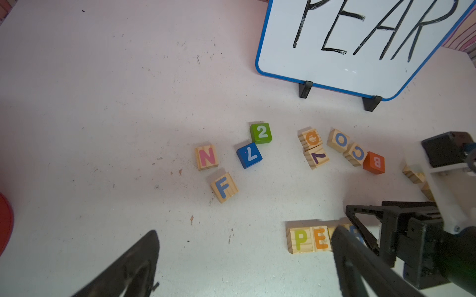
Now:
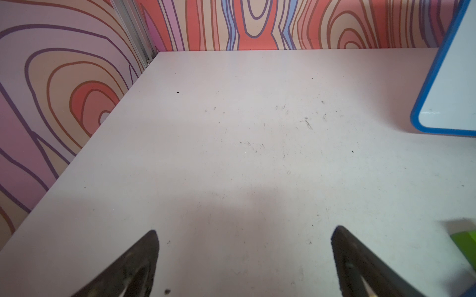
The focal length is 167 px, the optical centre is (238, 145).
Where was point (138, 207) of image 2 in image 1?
[54, 107]
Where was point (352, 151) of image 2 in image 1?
[220, 83]
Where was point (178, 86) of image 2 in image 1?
[84, 3]
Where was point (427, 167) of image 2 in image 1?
[257, 96]
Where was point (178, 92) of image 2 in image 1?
[84, 11]
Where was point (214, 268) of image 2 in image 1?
[115, 141]
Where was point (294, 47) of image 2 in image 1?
out of view
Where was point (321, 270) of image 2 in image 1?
[179, 141]
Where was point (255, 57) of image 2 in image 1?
out of view
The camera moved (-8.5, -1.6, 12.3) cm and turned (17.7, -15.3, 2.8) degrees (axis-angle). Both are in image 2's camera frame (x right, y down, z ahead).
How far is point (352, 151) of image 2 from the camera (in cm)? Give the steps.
Same point in image 1: (220, 83)
Lens distortion: small
Without the rotation = (220, 83) rotated by (-17.7, 15.3, -2.8) degrees = (263, 137)
Parallax in x = 263 - 352 = -89 px
Pixels from centre = 263 - 238 = 25 px
Depth = (focal length · move right - pixels from centre · move ahead) / parallax = (167 · (-8.5) - 25 · 12.3) / (-89) = (-1419.5 - 307.5) / (-89) = -1727 / (-89) = 19.4 cm
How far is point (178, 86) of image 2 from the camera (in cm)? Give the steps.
Same point in image 1: (84, 3)
Lens distortion: small, but non-square pixels can throw off triangulation
Depth ≈ 30.0 cm
